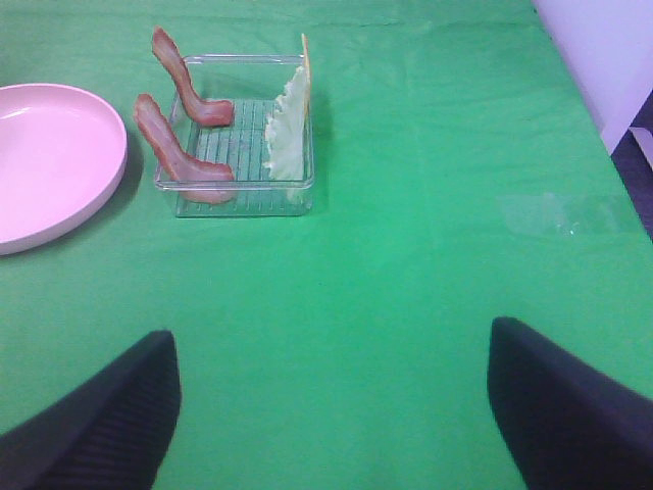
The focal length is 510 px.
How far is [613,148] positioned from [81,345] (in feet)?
1.992

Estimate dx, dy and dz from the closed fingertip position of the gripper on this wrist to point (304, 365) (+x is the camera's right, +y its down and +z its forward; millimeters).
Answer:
(-16, 71, 252)

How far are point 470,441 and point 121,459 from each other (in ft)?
1.000

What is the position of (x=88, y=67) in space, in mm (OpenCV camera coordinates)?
(-272, -181, 589)

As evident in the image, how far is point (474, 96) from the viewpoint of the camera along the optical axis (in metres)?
0.586

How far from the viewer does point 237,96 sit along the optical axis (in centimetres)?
57.1

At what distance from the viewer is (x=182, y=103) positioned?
1.727 feet

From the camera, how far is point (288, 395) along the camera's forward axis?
358 millimetres

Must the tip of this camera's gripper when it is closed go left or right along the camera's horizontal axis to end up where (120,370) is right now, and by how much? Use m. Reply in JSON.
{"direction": "left", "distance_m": 0.038}

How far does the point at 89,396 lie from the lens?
87 mm

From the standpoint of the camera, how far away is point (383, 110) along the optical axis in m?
0.565

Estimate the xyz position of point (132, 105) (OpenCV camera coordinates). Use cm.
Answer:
(-20.7, -12.9, 54.9)

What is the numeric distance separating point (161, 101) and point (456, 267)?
35.8cm

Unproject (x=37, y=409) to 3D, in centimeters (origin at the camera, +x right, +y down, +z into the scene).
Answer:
(-19.4, 12.4, 34.6)

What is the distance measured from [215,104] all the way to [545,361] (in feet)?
1.627

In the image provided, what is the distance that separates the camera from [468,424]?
351 mm

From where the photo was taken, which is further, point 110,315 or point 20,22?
point 20,22

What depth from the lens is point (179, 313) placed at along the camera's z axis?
396mm

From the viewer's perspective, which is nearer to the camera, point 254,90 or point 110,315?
point 110,315

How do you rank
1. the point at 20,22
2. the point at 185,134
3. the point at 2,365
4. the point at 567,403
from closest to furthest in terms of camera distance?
the point at 567,403 → the point at 2,365 → the point at 185,134 → the point at 20,22

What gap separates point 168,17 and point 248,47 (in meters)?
0.122

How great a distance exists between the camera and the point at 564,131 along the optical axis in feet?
1.817

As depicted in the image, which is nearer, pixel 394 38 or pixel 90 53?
pixel 90 53

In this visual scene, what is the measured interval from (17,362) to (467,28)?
627 mm

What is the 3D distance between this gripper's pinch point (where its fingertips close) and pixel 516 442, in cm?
4.4

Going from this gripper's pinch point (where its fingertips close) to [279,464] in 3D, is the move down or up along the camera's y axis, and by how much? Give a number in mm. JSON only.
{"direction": "down", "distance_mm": 122}

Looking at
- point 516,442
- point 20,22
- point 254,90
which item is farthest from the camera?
point 20,22
